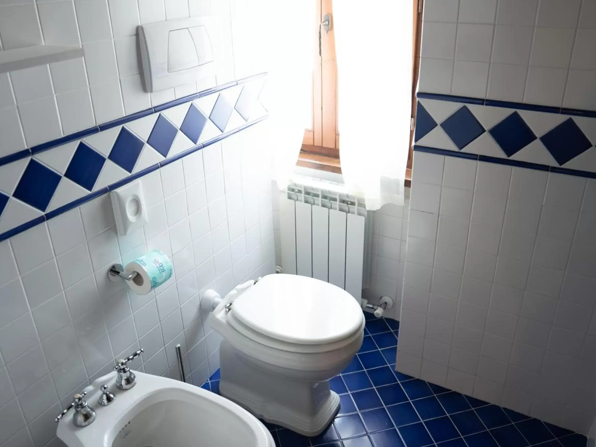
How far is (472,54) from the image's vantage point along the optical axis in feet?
5.46

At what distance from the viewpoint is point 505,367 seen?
2.06 metres

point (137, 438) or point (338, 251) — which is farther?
point (338, 251)

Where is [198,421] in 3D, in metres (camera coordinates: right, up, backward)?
(-0.31, -0.61, -1.68)

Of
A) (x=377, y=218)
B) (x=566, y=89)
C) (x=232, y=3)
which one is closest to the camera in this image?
(x=566, y=89)

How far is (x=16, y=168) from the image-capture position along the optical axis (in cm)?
137

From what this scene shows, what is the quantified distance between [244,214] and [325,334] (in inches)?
28.5

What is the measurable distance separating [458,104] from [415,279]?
695 millimetres

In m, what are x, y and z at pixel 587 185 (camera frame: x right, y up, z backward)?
(0.88, 0.11, -1.66)

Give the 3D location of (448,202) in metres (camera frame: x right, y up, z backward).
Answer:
(0.52, 0.07, -1.91)

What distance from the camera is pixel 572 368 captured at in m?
1.92

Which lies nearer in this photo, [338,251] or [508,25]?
[508,25]

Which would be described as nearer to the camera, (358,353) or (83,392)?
(83,392)

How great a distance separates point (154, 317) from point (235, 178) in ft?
2.09

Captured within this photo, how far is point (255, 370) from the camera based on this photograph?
2106 millimetres

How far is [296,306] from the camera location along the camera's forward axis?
6.40 ft

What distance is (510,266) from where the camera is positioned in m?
1.89

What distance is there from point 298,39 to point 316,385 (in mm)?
1327

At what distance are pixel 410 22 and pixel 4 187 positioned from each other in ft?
4.54

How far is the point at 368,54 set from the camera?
6.57 feet

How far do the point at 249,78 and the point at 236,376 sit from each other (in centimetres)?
118

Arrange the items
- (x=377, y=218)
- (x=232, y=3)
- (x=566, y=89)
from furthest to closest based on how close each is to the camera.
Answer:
(x=377, y=218) > (x=232, y=3) > (x=566, y=89)

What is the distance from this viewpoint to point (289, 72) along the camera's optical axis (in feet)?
7.25
